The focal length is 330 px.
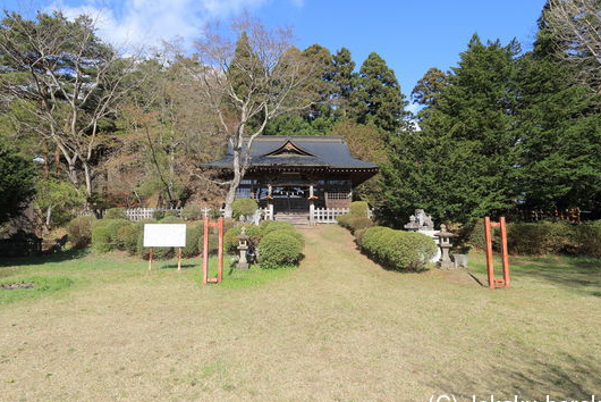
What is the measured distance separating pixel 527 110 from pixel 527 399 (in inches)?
600

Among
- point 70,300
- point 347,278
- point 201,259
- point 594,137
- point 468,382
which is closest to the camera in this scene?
point 468,382

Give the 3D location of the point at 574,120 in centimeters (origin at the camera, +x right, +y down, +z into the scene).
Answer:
(1213, -361, 1561)

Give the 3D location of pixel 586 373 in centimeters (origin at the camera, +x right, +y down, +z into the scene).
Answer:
(326, 195, 415)

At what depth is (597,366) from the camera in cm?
434

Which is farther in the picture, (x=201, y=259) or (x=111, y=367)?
(x=201, y=259)

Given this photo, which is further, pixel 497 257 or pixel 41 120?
pixel 41 120

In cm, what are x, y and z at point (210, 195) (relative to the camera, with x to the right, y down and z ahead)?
(-654, -40, 2357)

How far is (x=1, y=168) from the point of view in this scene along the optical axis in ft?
34.4

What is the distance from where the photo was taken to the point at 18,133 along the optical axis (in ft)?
63.1

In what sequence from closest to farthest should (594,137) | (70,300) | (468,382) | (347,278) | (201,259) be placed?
(468,382)
(70,300)
(347,278)
(201,259)
(594,137)

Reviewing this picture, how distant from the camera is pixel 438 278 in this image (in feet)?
30.4

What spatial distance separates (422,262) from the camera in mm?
9733

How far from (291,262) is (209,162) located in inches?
588

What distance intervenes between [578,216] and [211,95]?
21.0m

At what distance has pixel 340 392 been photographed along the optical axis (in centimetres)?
358

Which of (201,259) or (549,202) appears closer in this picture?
(201,259)

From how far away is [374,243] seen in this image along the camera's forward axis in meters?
10.8

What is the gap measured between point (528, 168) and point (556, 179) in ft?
4.07

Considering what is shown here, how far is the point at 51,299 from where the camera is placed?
6.88 m

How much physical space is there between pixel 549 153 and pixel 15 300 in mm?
19391

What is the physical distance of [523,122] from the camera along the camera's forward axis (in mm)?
15398

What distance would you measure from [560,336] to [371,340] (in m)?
2.83
